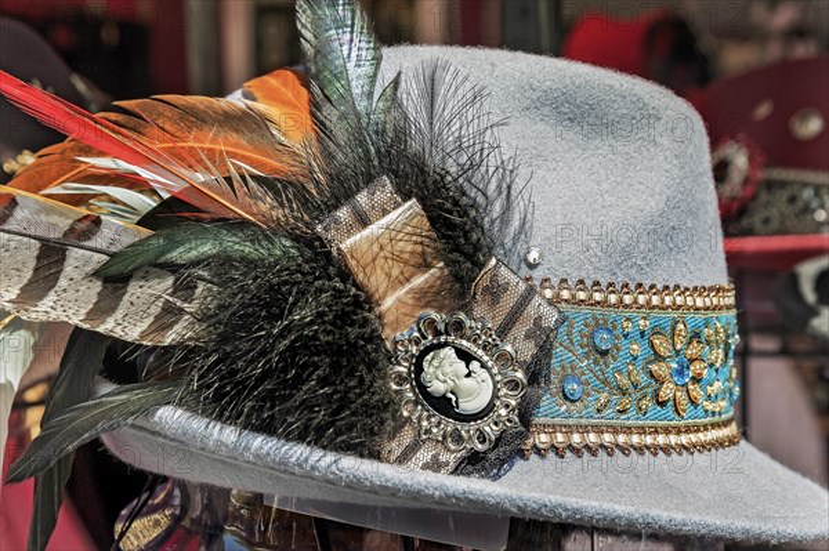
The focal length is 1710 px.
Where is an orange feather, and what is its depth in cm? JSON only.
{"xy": [285, 101], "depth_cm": 75.9}
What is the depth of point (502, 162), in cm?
74.0
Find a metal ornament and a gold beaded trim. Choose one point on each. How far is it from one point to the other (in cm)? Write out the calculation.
Metal ornament: at (456, 381), depth: about 71.3 cm
Gold beaded trim: at (630, 439), depth: about 75.3 cm
Gap across the image: about 8.2 cm
Depth gap = 75.3 - 71.3 = 4.0 cm
Distance = sqrt(gap across the image^2 + depth gap^2) = sqrt(8.2^2 + 4.0^2) = 9.1 cm
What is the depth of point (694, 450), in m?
0.779
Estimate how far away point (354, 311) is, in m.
0.709
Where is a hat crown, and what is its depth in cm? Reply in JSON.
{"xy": [598, 167], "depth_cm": 75.8}
